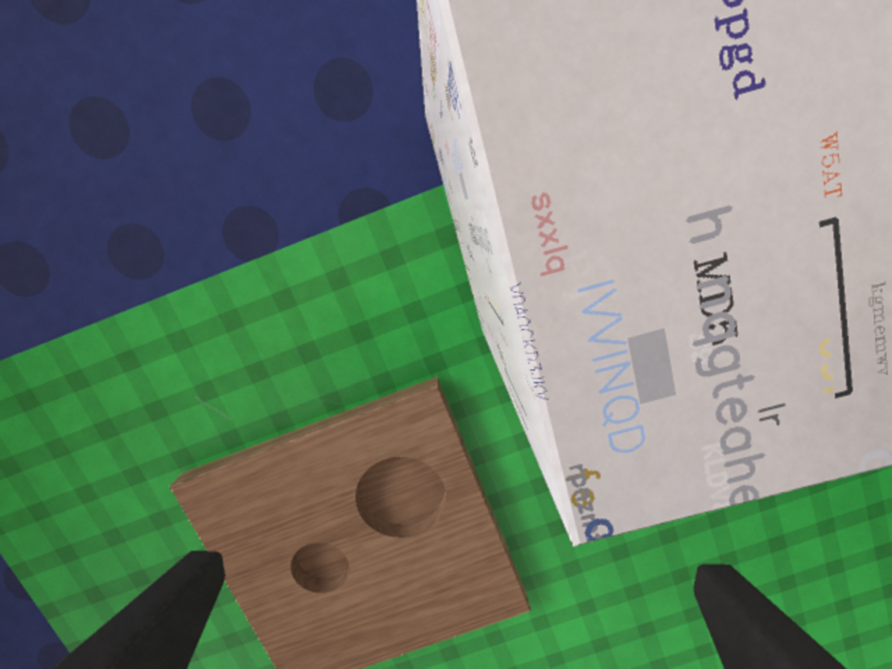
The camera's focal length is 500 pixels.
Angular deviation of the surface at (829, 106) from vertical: 90°
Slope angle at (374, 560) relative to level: 0°
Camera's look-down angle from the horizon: 76°
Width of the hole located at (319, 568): 2.2 centimeters
